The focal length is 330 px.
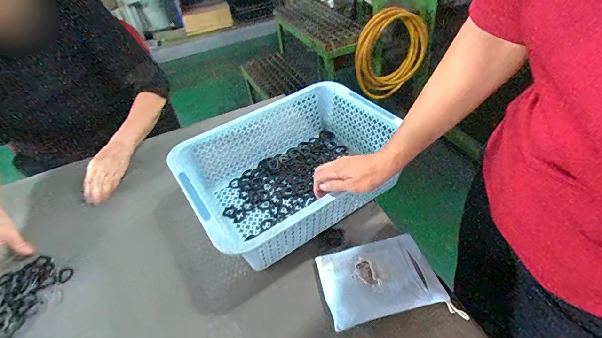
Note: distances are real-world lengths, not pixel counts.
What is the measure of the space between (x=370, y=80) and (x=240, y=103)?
1023 millimetres

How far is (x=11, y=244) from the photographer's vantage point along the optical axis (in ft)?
1.97

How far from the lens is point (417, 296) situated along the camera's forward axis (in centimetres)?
46.0

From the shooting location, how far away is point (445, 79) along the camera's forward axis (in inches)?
15.73

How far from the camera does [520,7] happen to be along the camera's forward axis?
325 millimetres

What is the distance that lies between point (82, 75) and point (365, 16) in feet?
6.81

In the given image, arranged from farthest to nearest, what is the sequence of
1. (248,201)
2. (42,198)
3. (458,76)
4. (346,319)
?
(42,198)
(248,201)
(346,319)
(458,76)

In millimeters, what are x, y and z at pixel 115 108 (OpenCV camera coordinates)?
(-604, -197, 1059)

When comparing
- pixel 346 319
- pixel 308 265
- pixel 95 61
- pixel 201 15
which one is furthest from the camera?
pixel 201 15

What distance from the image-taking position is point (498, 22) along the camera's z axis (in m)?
0.34

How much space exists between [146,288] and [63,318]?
125 mm

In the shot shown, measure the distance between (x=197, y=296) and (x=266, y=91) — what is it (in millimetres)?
1661

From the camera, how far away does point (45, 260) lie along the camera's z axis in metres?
0.59

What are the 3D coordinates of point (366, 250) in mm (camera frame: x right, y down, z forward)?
(102, 129, 510)

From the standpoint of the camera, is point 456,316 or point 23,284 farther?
point 23,284

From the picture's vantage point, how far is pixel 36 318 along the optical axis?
1.689ft

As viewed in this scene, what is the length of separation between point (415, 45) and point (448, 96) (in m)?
1.38

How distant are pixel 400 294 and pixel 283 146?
40.9cm

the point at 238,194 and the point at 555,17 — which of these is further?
the point at 238,194

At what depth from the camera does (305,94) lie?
72.7 cm

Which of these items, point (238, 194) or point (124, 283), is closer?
point (124, 283)

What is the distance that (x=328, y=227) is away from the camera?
57.9cm

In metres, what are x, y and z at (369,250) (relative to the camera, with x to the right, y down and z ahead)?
(0.108, 0.128, 0.512)
